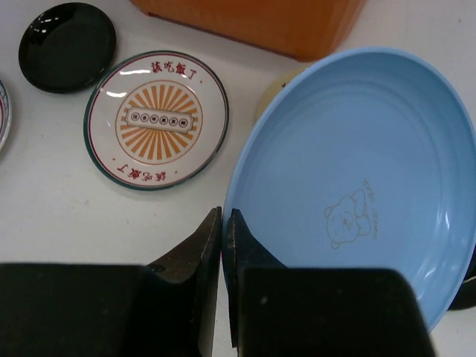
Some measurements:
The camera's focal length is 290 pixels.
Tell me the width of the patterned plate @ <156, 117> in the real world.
19.8 cm
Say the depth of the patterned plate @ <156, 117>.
41.0 cm
